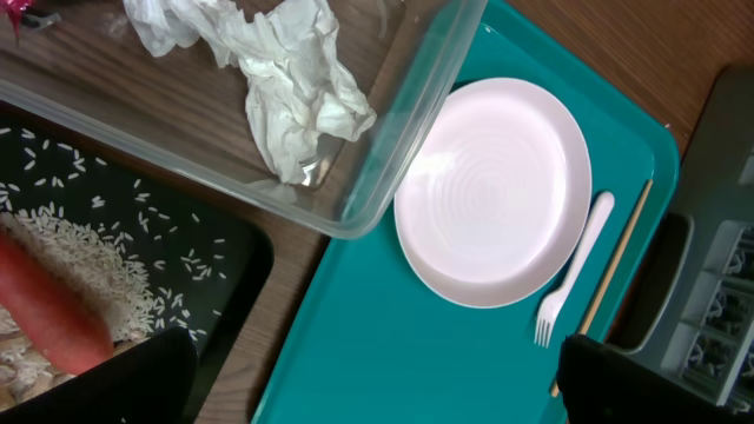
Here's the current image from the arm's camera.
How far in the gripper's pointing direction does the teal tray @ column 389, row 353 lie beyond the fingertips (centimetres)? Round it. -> 17 cm
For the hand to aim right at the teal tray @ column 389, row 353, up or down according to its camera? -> down
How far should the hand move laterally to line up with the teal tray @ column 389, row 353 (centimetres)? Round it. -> right by 1 cm
